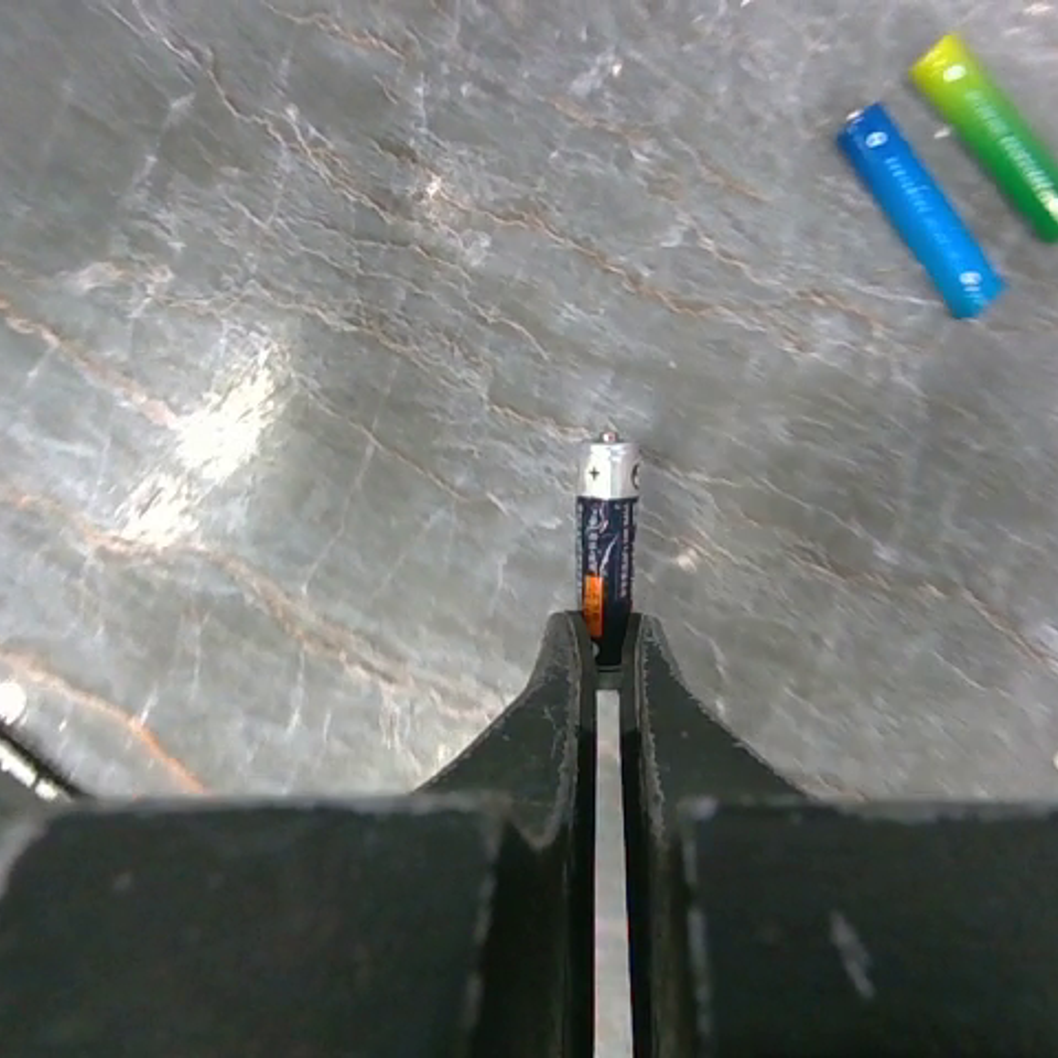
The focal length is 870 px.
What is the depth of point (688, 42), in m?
0.160
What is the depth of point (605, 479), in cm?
14.0
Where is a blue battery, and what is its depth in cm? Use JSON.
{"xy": [893, 170], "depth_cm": 15.6}
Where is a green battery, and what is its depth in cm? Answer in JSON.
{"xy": [951, 78], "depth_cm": 15.3}
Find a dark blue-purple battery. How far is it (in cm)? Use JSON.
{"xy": [609, 486], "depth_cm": 14.0}
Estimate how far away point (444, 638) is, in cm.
17.8
